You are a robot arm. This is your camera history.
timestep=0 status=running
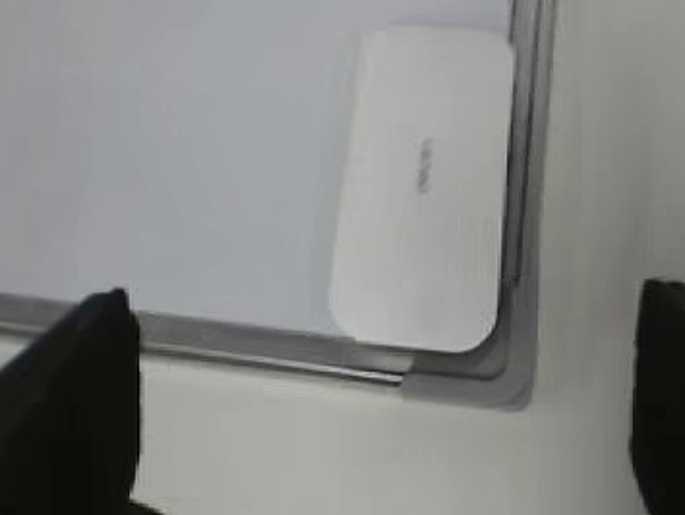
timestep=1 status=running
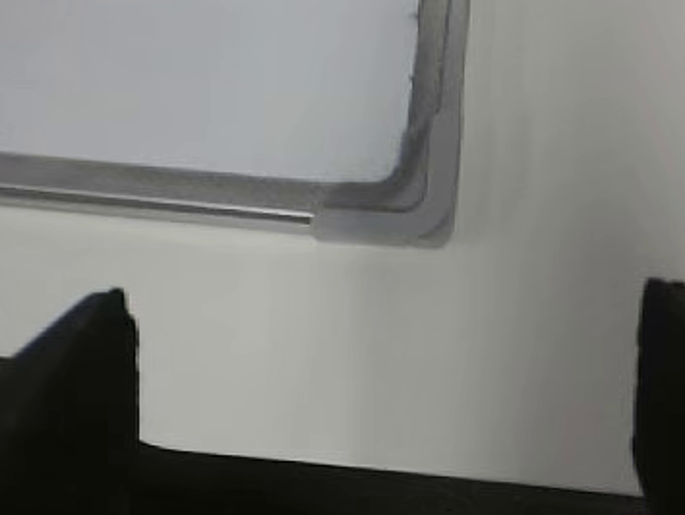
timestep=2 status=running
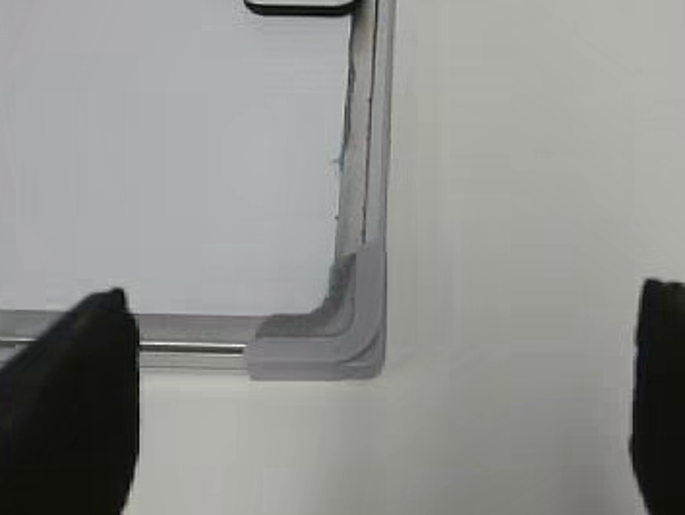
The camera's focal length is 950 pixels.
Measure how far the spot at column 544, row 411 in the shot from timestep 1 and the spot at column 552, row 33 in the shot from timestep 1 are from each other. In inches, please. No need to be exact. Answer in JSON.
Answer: {"value_in": 5}
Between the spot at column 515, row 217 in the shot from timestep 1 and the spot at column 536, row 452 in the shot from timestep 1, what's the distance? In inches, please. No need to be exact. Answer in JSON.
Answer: {"value_in": 3}
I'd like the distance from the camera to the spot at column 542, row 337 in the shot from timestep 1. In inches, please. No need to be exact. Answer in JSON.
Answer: {"value_in": 13}
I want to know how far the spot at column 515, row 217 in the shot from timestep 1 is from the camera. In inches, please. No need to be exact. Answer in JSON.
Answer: {"value_in": 13}
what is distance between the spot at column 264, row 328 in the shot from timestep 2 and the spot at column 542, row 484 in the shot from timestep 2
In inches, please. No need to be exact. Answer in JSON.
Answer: {"value_in": 4}
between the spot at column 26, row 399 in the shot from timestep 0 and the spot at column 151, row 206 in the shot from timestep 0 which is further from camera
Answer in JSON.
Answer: {"value": "spot at column 151, row 206 in the shot from timestep 0"}
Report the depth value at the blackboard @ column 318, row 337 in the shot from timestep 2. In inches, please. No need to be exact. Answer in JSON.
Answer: {"value_in": 13}
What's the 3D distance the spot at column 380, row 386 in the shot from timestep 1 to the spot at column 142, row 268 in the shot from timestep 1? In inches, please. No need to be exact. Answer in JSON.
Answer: {"value_in": 4}
